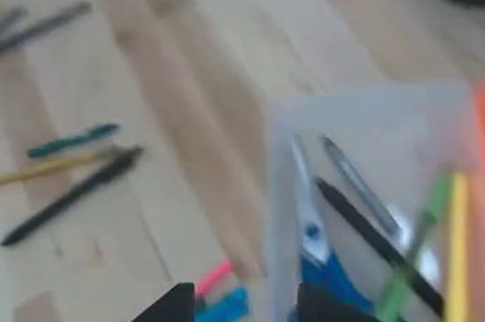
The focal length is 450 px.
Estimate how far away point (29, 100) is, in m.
0.430
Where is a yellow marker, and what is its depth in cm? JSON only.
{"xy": [59, 164], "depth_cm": 39.5}
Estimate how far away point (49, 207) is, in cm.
38.1
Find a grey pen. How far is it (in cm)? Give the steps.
Pixel: (387, 221)
Endpoints: (322, 134), (395, 234)
Size in pixels = √((395 - 322)² + (234 - 134)²) = 124 px
Physical size ≈ 9.0 cm
Depth = focal length × physical size / size in pixels = 450 × 9.0 / 124 = 32.7 cm
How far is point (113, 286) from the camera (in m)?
0.350
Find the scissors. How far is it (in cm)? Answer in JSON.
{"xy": [324, 274], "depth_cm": 30.2}
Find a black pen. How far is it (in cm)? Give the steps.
Pixel: (121, 164)
Endpoints: (4, 246), (141, 150)
Size in pixels = √((141 - 4)² + (246 - 150)²) = 167 px
Physical size ≈ 14.2 cm
Depth = focal length × physical size / size in pixels = 450 × 14.2 / 167 = 38.3 cm
